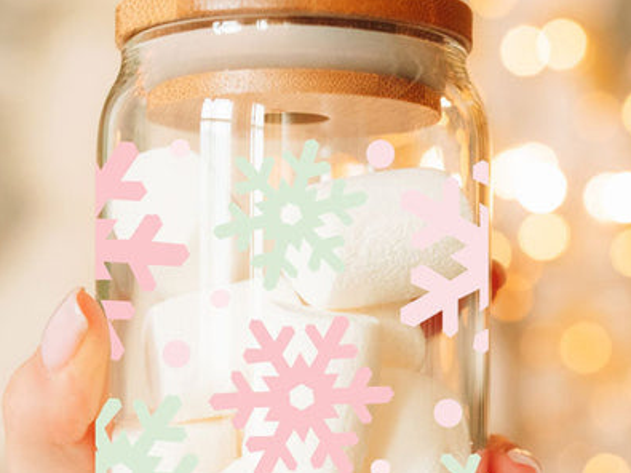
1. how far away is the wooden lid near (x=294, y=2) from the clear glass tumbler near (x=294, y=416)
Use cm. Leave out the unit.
7.5
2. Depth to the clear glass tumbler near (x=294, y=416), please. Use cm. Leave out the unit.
33.5
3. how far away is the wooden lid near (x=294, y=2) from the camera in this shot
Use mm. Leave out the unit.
340
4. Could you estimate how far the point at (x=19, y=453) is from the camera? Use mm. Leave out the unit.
410
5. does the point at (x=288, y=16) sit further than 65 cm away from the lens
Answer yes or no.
No.
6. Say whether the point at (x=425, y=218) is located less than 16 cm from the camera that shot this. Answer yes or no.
No.
